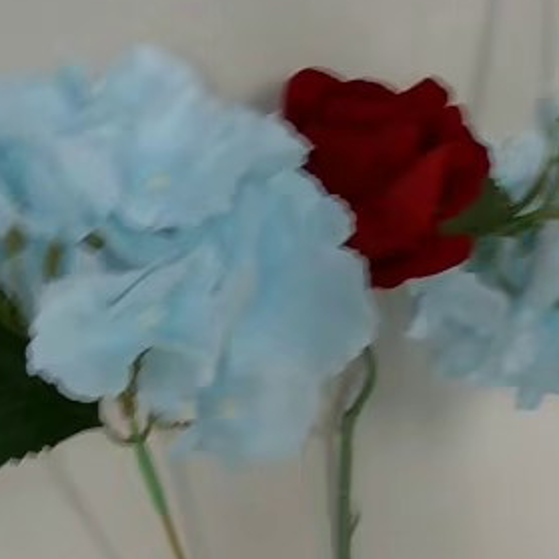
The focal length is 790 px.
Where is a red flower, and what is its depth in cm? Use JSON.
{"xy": [389, 167], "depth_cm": 26.5}
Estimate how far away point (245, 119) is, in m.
0.20
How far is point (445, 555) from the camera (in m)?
0.42
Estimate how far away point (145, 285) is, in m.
0.18
